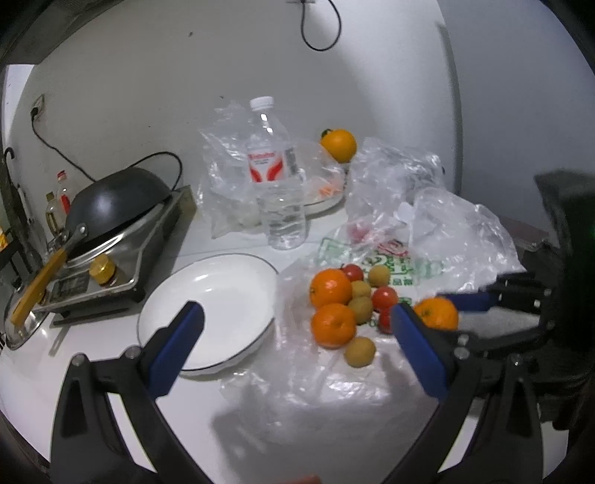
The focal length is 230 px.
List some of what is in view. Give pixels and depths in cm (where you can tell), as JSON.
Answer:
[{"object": "black wok", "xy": [111, 201], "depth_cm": 32.4}, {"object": "water bottle", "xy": [277, 185]}, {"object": "white plate", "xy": [208, 305], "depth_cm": 25.4}]

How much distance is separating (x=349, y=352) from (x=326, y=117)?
2.025 ft

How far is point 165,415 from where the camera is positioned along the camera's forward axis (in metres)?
0.133

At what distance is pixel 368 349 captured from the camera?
0.521 ft

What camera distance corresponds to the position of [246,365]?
178 mm

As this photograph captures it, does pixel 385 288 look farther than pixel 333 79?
No

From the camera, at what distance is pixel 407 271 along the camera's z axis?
0.255 metres

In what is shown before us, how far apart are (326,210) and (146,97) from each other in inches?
23.31

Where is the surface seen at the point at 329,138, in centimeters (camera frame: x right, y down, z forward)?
(8.6, -25.7, 52.8)

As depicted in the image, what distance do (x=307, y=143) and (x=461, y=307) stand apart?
0.364 m

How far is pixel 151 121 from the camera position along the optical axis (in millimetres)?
483

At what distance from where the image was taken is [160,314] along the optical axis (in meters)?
0.230

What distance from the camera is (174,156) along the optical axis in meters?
0.548

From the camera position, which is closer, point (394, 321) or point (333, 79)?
point (394, 321)

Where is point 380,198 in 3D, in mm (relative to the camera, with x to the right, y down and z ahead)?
(115, -56, 291)

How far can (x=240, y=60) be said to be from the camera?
0.463 metres

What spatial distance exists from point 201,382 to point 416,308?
19.7 cm

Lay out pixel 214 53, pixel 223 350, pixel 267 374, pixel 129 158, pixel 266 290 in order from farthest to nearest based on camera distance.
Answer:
pixel 129 158 > pixel 214 53 > pixel 266 290 > pixel 223 350 > pixel 267 374
